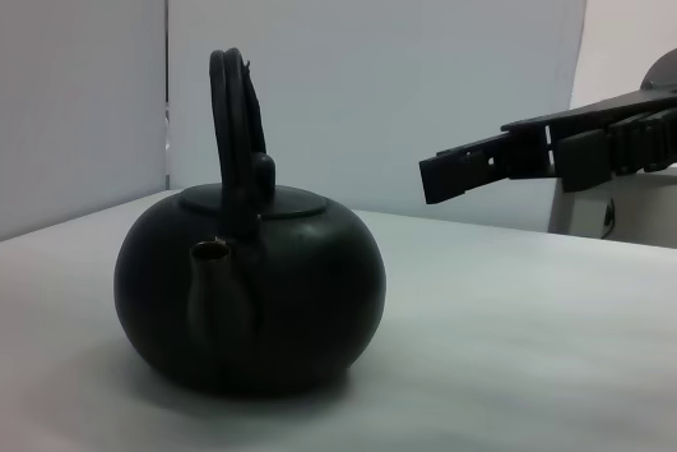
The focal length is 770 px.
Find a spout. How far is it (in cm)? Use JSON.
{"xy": [221, 305], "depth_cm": 29.2}
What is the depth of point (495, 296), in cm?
53.3
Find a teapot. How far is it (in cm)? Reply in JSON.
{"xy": [251, 280], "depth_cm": 32.3}
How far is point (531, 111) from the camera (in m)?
0.702
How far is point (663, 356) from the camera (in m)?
0.443
